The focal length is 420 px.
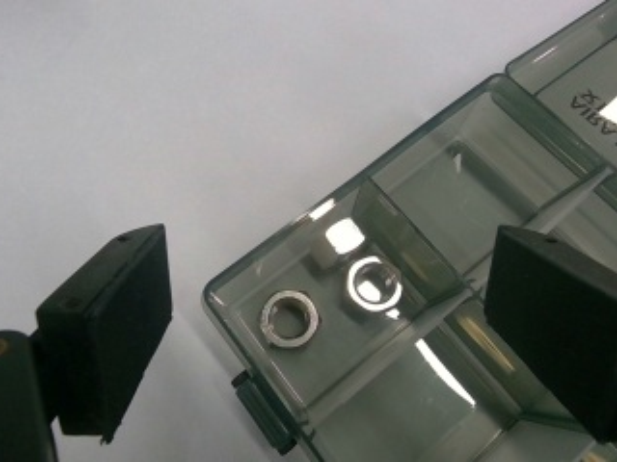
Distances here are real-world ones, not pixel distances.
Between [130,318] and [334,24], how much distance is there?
0.185 m

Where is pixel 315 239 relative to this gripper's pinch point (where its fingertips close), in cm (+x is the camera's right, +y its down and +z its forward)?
(-0.1, -0.3, 5.6)

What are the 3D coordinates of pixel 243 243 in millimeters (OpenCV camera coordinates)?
(-27, 5, 171)

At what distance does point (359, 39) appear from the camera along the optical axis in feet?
0.676

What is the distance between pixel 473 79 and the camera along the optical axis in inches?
7.92

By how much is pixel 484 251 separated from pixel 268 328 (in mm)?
92

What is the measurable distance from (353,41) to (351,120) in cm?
4.5

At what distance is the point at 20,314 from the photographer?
15.8cm

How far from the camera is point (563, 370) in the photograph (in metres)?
0.078

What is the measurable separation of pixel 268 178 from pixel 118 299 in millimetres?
116

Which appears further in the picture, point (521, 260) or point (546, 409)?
point (546, 409)

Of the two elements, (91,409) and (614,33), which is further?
(614,33)

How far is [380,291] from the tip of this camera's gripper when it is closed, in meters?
0.059

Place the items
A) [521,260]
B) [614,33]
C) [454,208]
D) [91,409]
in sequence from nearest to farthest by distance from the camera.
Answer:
[91,409] < [521,260] < [454,208] < [614,33]

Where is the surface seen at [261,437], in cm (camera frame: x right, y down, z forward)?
(-1.7, 7.3, 14.7)

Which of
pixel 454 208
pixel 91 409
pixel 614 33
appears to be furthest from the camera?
pixel 614 33

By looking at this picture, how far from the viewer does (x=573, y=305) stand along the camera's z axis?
0.247 ft

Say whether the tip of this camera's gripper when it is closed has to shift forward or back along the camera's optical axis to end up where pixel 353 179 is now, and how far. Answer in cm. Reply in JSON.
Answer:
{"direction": "forward", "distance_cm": 2.5}

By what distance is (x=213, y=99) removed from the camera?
0.193 metres

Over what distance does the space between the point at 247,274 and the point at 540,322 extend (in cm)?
8.3

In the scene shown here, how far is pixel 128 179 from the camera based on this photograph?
0.178 metres

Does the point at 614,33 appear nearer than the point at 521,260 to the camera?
No

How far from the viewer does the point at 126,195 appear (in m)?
0.176

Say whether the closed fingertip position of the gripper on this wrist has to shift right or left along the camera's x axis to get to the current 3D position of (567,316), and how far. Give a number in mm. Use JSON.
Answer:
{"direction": "right", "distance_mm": 43}

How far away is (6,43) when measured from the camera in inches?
7.87

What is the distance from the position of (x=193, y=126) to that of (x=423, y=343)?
134 millimetres

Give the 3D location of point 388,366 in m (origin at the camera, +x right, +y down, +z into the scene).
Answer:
(0.029, 0.050, 0.157)
